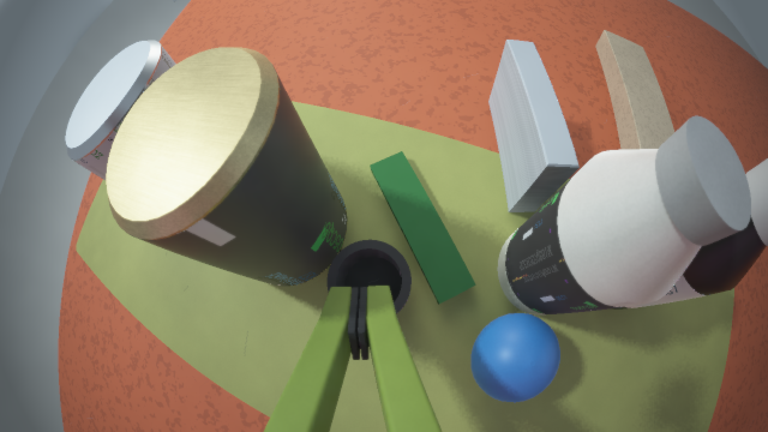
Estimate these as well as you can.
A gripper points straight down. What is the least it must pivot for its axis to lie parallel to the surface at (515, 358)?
68 deg.

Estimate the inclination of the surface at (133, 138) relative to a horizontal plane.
0 deg.

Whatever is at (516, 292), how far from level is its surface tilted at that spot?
90 deg.

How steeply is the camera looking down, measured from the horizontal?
70 deg.

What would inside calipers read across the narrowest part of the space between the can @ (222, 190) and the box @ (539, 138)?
0.095 m.

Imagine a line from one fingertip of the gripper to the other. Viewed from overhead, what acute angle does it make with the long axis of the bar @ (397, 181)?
68 deg.

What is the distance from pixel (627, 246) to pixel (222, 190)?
0.105 m.

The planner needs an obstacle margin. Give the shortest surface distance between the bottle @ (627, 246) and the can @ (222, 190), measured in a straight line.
0.088 m.

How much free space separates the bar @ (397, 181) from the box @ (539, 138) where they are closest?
0.041 m.

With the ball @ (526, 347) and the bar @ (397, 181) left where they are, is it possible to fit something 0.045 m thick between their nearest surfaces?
No.

